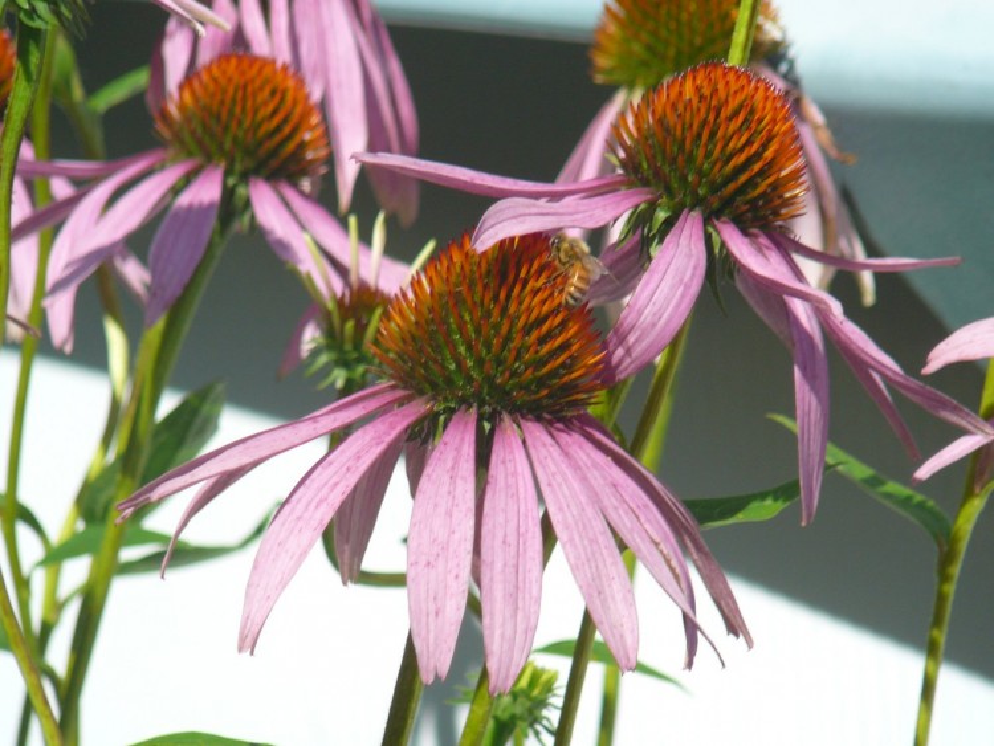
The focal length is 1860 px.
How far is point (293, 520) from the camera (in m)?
0.291
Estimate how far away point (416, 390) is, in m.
0.324
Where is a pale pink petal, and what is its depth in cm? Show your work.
Position in the image: (264, 445)
Edges: (118, 506), (399, 390)
Span in the image = √((399 - 118)² + (506 - 390)²) = 304 px
Physical span ≈ 4.8 cm
Distance = focal length · physical span / span in the image = 1860 · 4.8 / 304 = 29.4 cm
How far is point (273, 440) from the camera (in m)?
0.296
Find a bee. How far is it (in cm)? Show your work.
Position in the image: (575, 266)
Edges: (565, 233), (582, 301)
Span in the image = √((582 - 565)² + (301 - 233)²) = 70 px
Physical span ≈ 1.2 cm
Distance = focal length · physical span / span in the image = 1860 · 1.2 / 70 = 31.9 cm
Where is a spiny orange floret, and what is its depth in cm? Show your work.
Position in the image: (493, 333)
Edges: (385, 314), (602, 354)
Span in the image = √((602 - 385)² + (354 - 314)²) = 221 px
Physical span ≈ 3.8 cm
Distance = focal length · physical span / span in the image = 1860 · 3.8 / 221 = 32.0 cm
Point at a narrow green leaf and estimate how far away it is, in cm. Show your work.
Position in the image: (887, 490)
Edges: (770, 415), (949, 532)
Span in the image = √((949 - 770)² + (532 - 415)²) = 214 px
Physical span ≈ 4.0 cm
Distance = focal length · physical span / span in the image = 1860 · 4.0 / 214 = 34.8 cm
